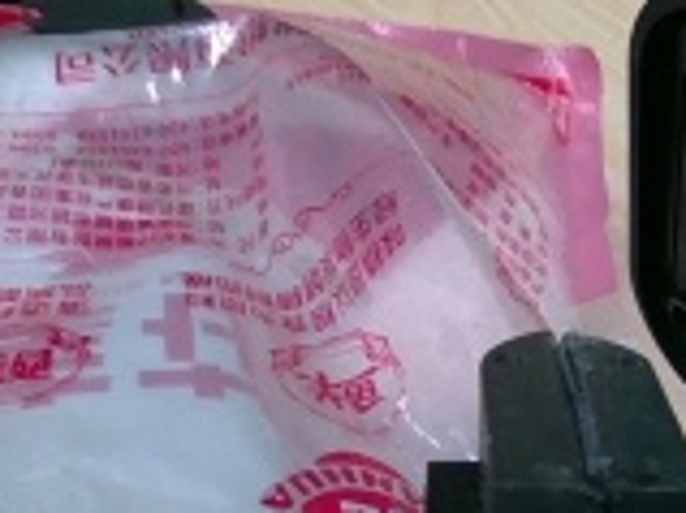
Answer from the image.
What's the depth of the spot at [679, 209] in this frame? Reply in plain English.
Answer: The spot at [679, 209] appears at a camera distance of 0.124 metres.
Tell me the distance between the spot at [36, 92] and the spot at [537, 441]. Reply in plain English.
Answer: The 3D distance between the spot at [36, 92] and the spot at [537, 441] comes to 0.138 metres.
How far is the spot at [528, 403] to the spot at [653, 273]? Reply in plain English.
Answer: The segment joining the spot at [528, 403] and the spot at [653, 273] has a length of 0.056 metres.
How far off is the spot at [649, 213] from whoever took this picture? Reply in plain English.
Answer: Relative to the camera, the spot at [649, 213] sits at a depth of 0.129 metres.
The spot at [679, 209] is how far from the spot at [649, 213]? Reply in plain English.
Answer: As the crow flies, the spot at [649, 213] to the spot at [679, 209] is 0.005 metres.
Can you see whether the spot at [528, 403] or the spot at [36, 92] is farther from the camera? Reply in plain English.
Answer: Seen from the camera, of the spot at [528, 403] and the spot at [36, 92] the further one is the spot at [36, 92].
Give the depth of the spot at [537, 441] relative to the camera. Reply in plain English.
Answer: The spot at [537, 441] appears at a camera distance of 0.084 metres.
